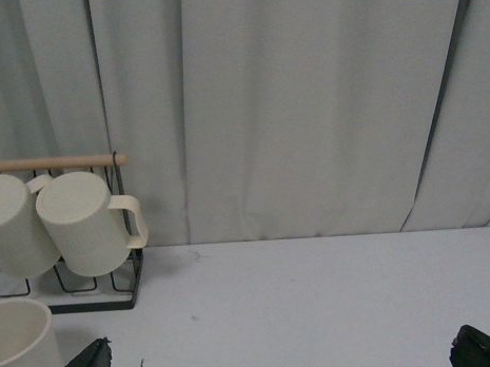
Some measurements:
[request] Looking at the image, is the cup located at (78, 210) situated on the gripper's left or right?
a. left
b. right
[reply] a
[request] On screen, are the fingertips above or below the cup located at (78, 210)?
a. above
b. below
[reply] b
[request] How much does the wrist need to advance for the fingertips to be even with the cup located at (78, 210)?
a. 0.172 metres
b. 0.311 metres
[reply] b
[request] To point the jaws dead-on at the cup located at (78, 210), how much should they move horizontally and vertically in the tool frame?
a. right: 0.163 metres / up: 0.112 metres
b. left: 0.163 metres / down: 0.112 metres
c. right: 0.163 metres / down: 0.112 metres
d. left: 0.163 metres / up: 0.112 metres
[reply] b
